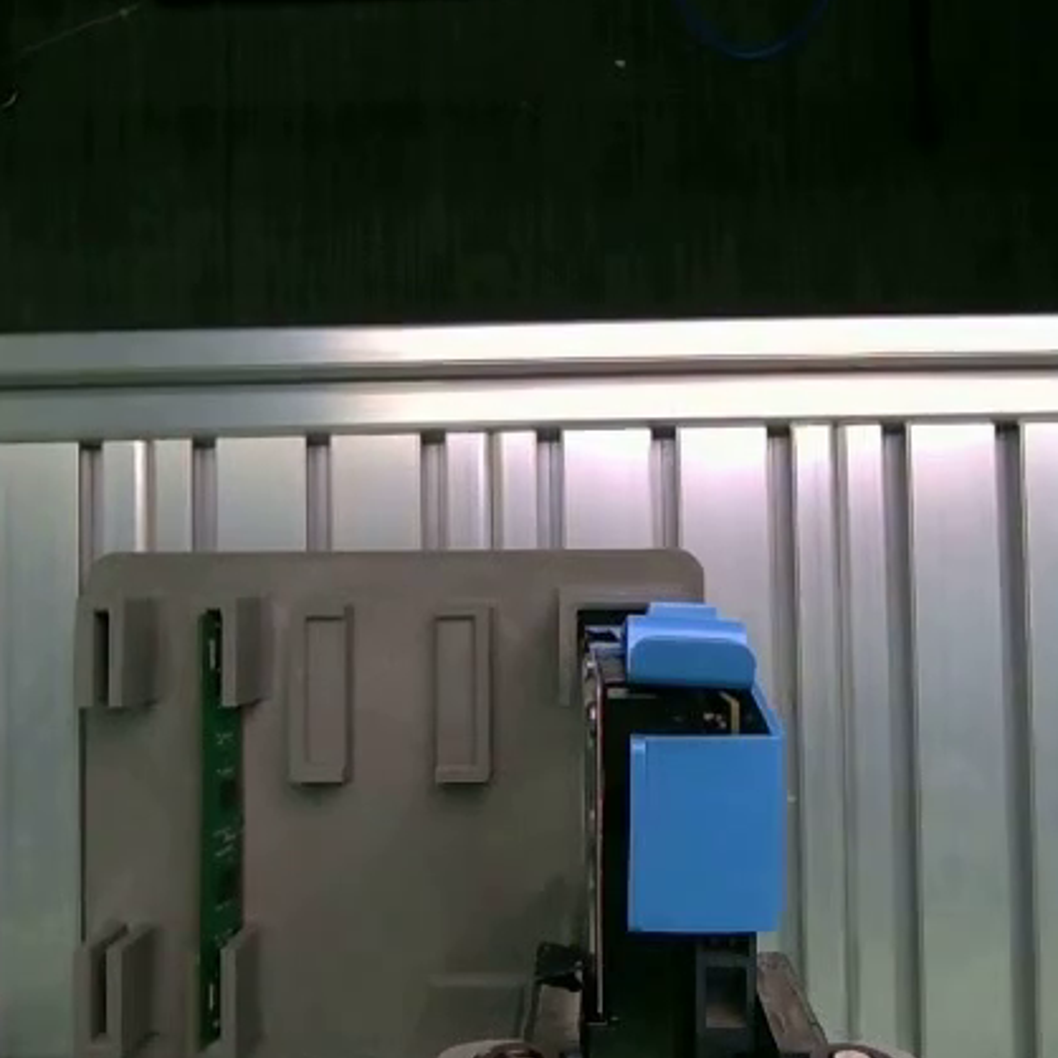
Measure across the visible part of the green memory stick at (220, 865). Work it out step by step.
Physical size: about 13.3 cm
Edges: (220, 613), (220, 1036)
Size in pixels = 1036 - 613 = 423 px
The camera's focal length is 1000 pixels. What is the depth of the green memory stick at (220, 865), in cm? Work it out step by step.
Depth = focal length * physical size / size in pixels = 1000 * 13.3 / 423 = 31.4 cm
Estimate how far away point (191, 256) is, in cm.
117.2
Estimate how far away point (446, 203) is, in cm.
117.4
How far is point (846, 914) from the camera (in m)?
0.34
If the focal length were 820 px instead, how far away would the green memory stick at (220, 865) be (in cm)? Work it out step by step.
Depth = focal length * physical size / size in pixels = 820 * 13.3 / 423 = 25.8 cm
